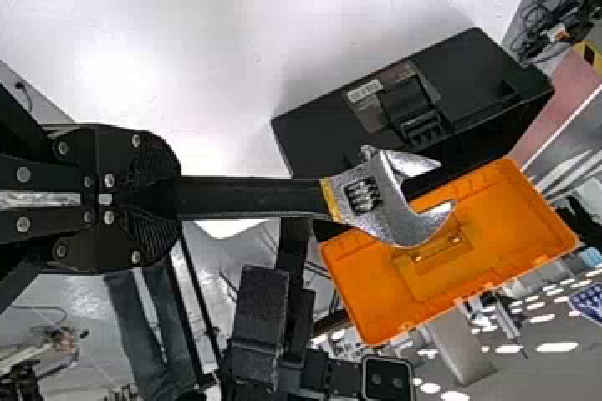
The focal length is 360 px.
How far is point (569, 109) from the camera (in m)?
3.322
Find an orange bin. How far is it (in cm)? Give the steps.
Pixel: (504, 234)
Edges: (342, 297), (543, 202)
Apparent size = √((543 - 342)² + (297 - 202)²) = 222 px
Real size ≈ 36.1 cm
Distance = focal length · real size / apparent size = 360 · 36.1 / 222 = 58.5 cm
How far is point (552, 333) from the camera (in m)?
7.221
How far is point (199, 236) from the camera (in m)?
2.555
